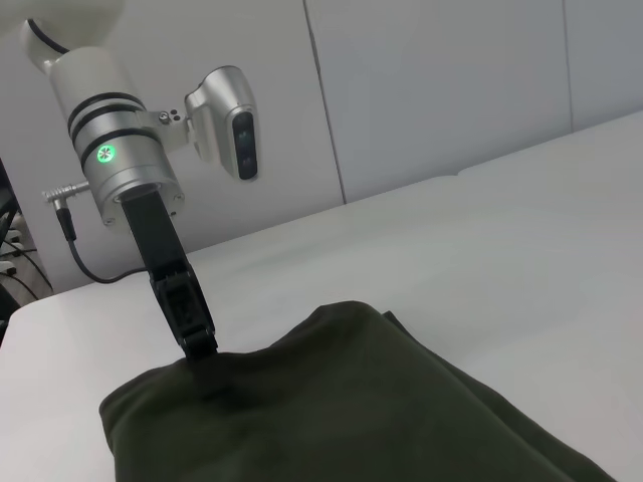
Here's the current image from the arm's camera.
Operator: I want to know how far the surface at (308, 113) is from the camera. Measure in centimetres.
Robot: 82.1
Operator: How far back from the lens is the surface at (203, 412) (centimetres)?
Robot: 40.6
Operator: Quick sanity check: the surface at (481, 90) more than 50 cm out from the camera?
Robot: Yes
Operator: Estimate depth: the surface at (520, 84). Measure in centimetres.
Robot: 90.5
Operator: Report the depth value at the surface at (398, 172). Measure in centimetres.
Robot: 88.4
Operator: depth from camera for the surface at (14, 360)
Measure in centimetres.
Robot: 58.6
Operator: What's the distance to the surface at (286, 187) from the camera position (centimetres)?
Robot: 84.0
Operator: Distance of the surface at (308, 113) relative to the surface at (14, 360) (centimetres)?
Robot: 46.1
